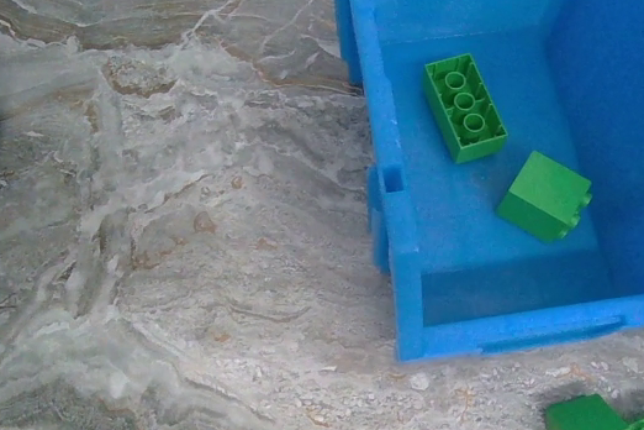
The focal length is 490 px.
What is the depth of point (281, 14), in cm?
34.9
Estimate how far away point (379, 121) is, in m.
0.199
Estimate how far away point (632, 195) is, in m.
0.261
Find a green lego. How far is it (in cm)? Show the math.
Pixel: (469, 121)
Endpoints: (436, 119), (489, 95)
Apparent span = sqrt((489 - 436)^2 + (119 - 95)^2) = 58 px
True span: about 3.6 cm
Depth = focal length * true span / apparent span = 490 * 3.6 / 58 = 30.4 cm
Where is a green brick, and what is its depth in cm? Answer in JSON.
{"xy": [584, 420], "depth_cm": 25.6}
